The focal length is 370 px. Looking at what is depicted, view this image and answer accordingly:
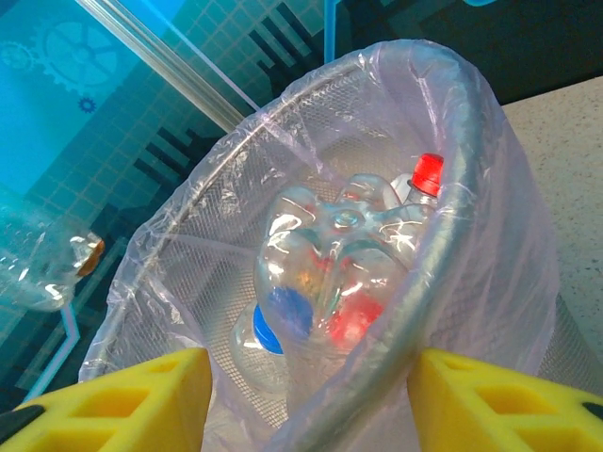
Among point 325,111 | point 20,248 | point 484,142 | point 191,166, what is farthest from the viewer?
point 191,166

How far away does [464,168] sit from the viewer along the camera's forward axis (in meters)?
0.100

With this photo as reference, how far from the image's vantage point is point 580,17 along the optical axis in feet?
1.305

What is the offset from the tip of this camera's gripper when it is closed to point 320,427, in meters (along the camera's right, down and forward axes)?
(0.002, 0.007, -0.015)

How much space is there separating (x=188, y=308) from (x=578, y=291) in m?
0.330

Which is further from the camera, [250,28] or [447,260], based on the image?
[250,28]

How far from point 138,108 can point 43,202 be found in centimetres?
25.3

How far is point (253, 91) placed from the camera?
75.5 centimetres

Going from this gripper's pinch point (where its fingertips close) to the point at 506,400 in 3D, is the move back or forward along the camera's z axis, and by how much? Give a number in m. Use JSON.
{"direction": "back", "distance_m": 0.022}

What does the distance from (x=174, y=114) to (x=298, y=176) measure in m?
0.594

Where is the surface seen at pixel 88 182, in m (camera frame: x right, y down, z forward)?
(-0.399, -0.088, 0.679)

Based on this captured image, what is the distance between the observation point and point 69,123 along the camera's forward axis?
66.5 centimetres

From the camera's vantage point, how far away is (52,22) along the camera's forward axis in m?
0.656

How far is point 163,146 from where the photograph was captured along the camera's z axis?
76.5cm

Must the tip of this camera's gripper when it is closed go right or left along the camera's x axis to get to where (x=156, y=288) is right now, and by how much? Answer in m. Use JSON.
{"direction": "left", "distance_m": 0.106}

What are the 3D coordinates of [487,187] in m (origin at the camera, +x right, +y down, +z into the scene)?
(0.051, -0.012, 0.102)

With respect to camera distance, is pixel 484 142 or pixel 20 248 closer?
pixel 484 142

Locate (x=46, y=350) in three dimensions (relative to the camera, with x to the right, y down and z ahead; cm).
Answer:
(-44.3, 20.9, 63.1)

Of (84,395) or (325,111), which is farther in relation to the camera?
(325,111)

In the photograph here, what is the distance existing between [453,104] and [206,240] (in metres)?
0.226

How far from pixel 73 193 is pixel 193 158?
0.795ft

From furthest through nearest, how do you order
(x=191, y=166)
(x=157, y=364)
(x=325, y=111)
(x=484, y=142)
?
(x=191, y=166)
(x=325, y=111)
(x=484, y=142)
(x=157, y=364)

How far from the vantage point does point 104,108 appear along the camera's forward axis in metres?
0.701

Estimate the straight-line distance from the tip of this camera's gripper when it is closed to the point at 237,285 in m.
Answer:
0.211

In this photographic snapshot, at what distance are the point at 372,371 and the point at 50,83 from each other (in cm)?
79.3

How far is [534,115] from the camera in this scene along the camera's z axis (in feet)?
1.538

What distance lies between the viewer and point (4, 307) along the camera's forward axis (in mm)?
600
